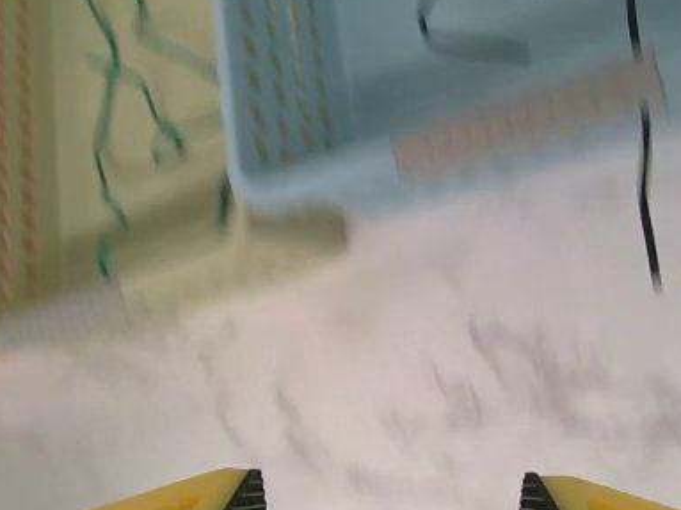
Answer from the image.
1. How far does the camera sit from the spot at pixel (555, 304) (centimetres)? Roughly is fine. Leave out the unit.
27
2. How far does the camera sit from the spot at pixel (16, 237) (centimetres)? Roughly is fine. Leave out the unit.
41
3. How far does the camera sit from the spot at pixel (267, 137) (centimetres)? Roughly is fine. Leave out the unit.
27
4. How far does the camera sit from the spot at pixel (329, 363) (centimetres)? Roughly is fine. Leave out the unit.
32
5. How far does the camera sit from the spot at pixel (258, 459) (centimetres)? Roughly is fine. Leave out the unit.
33
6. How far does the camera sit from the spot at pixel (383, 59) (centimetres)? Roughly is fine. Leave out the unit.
32
